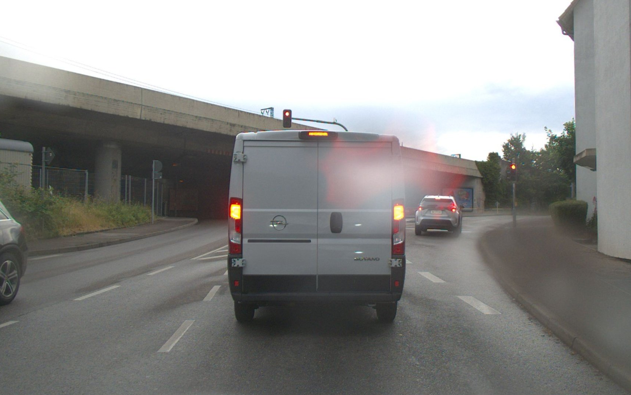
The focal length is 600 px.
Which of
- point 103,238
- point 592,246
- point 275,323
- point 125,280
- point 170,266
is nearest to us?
point 275,323

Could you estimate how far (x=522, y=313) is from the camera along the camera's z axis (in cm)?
805

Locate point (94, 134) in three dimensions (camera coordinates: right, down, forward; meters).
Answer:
(-13.00, -3.53, 35.56)

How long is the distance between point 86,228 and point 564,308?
64.2 ft

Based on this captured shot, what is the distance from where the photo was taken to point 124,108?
1341 inches

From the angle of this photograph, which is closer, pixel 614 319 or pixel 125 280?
pixel 614 319

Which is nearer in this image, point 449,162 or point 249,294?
point 249,294

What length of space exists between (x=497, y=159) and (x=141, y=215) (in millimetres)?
54421

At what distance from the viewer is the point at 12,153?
26.5 metres

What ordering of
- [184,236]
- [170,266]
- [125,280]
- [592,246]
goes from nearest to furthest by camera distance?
[125,280]
[170,266]
[592,246]
[184,236]

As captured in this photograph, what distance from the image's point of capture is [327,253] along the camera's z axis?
666 centimetres

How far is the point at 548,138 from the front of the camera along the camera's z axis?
1306 inches

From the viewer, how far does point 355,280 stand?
6659 mm

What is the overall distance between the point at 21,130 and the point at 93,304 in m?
29.0

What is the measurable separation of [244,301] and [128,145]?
35.5m

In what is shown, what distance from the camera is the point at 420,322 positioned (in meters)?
6.60

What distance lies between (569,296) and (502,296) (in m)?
1.10

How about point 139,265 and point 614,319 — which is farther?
point 139,265

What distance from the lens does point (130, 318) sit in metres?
7.69

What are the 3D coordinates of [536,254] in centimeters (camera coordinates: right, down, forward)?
(536, 132, 1433)

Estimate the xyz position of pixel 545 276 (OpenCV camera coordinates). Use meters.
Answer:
(4.15, 1.36, 10.66)

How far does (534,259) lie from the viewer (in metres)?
13.2

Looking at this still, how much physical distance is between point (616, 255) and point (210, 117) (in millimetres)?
29478
